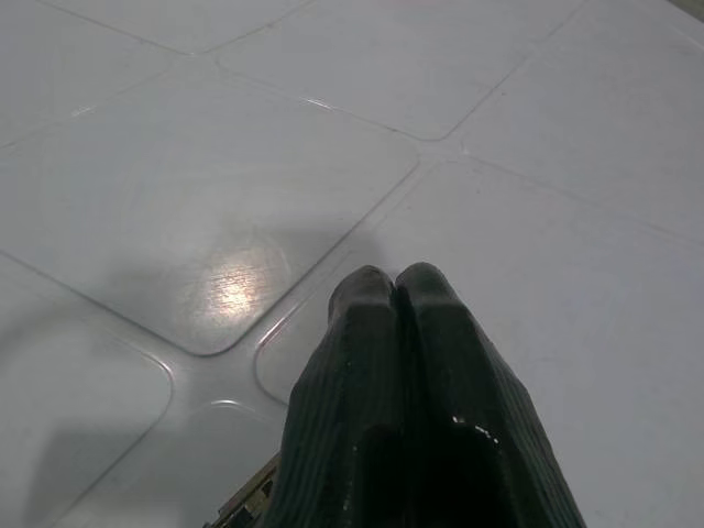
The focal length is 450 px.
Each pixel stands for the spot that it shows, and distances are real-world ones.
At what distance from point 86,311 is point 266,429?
5.2 centimetres

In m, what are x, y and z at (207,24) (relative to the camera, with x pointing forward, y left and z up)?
(0.198, 0.063, 0.106)

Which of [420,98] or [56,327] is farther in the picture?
[420,98]

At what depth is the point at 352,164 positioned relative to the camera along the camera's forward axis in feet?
0.48

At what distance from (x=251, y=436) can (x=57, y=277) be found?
0.209ft

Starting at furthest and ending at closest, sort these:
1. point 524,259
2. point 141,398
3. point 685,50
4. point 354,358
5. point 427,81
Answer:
1. point 685,50
2. point 427,81
3. point 524,259
4. point 141,398
5. point 354,358

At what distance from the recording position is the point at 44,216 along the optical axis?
122mm

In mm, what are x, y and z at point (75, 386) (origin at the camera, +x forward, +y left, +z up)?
(94, 58, -26)

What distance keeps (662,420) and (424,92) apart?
0.14 meters

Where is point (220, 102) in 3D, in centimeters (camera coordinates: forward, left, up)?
(16.2, 4.7, 5.8)

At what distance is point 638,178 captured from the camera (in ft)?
0.52

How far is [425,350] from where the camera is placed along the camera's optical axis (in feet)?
0.22

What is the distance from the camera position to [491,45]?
0.21 metres

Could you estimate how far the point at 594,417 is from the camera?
0.331 ft

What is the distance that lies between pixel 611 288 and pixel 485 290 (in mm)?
38

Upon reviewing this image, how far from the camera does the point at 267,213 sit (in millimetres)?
129

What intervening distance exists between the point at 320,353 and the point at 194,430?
35 millimetres

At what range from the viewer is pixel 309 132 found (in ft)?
0.51

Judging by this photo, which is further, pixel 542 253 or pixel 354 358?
pixel 542 253

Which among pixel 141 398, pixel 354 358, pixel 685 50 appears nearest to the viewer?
pixel 354 358

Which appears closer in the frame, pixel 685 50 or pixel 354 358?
pixel 354 358

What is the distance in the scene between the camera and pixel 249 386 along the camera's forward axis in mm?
97

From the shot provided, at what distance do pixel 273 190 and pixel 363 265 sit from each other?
38 millimetres
